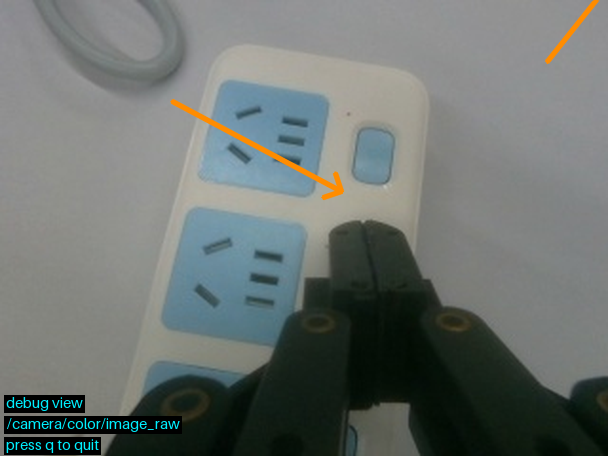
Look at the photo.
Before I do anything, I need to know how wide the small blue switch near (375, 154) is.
1.1 cm
